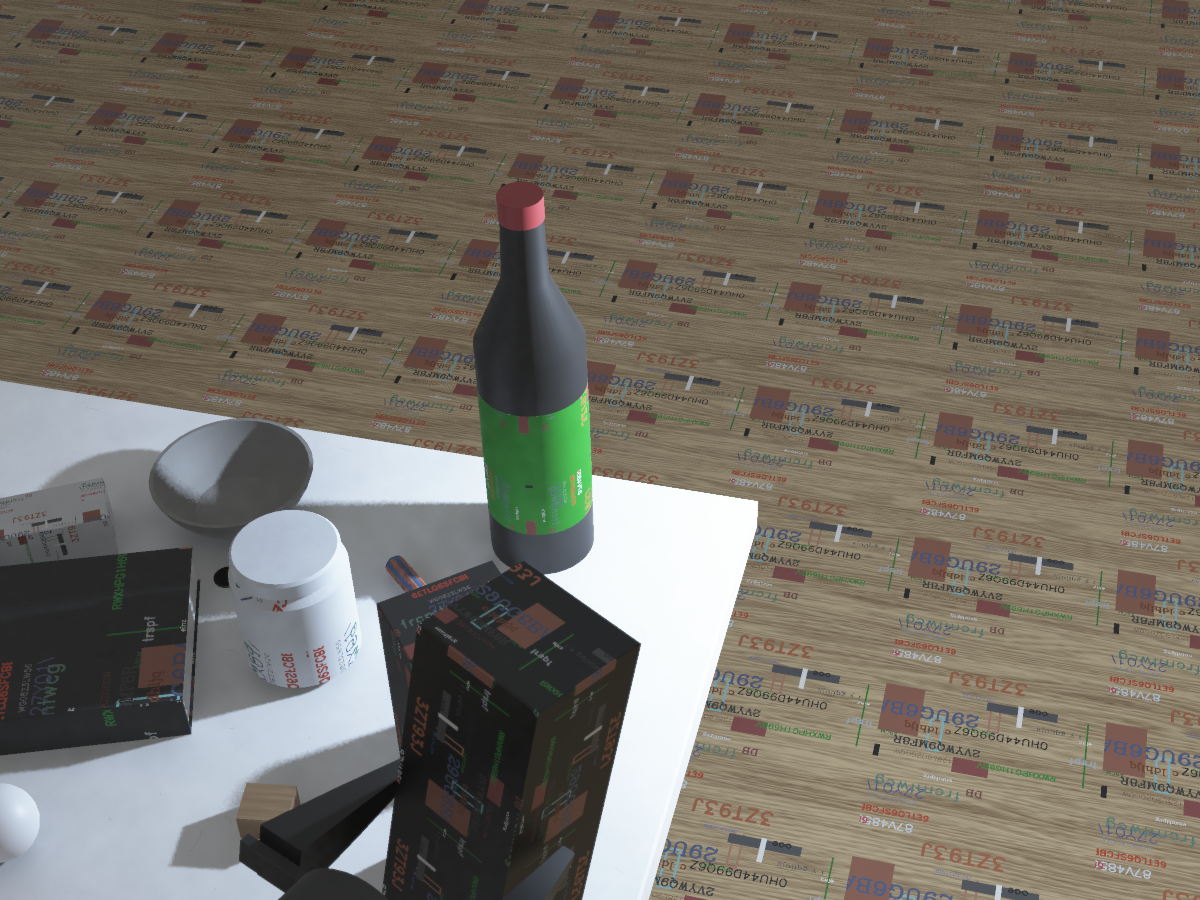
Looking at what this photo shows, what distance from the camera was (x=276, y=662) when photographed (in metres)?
1.225

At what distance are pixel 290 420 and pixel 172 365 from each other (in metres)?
0.224

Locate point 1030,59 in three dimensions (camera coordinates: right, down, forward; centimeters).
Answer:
(74.7, -67.8, 318.0)

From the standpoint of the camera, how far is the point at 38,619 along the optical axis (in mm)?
1256

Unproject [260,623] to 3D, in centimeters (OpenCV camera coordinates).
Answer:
(-22.3, 11.4, 120.2)

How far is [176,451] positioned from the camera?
4.541 ft

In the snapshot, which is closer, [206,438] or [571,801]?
[571,801]

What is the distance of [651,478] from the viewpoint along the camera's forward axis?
7.878 feet

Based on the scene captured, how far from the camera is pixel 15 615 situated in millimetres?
1259

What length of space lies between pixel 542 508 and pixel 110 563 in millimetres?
309

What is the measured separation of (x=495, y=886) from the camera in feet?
2.553

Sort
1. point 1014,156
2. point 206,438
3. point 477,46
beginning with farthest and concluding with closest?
point 477,46, point 1014,156, point 206,438

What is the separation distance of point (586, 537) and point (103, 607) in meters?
0.341

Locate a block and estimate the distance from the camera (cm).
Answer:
[264,805], 114.9 cm

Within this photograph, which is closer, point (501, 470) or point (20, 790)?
point (20, 790)

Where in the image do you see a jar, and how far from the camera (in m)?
(294,598), 1.188 m

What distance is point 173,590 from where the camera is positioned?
1273 mm

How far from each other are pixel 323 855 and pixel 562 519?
0.545 m

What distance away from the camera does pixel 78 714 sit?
3.916 ft
